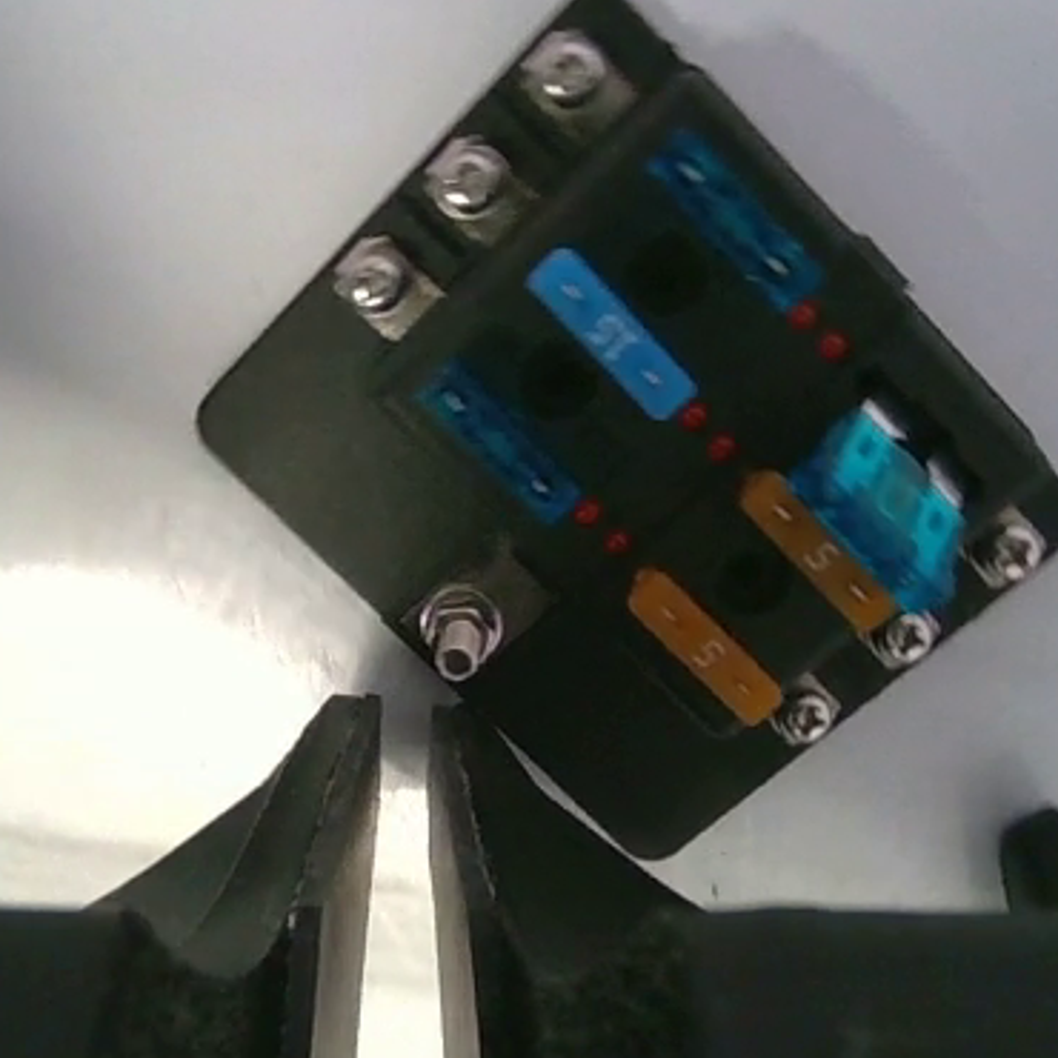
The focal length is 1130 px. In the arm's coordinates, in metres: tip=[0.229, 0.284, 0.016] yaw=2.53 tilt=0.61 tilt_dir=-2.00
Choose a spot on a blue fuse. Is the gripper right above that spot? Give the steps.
Blue fuse: at (882, 501)
Where the gripper would land: (385, 711)
Error right in the picture ≈ 0.056 m
Error up in the picture ≈ 0.035 m
Picture right, in the arm's axes = (cos(yaw), sin(yaw)) = (cos(2.53), sin(2.53)) = (-0.819, 0.574)
Picture up, in the arm's axes = (-sin(yaw), cos(yaw)) = (-0.574, -0.819)
Move = error right × picture right + error up × picture up = 0.056 × (-0.819, 0.574) + 0.035 × (-0.574, -0.819) = (-0.066, 0.003) m
Goal = tip + move = (0.229, 0.284) + (-0.066, 0.003) = (0.163, 0.287) m
Length of the move = √((-0.066)² + 0.003²) = 0.066 m
Lined up (within 0.02 m)? 0.066 ≥ 0.02, so no
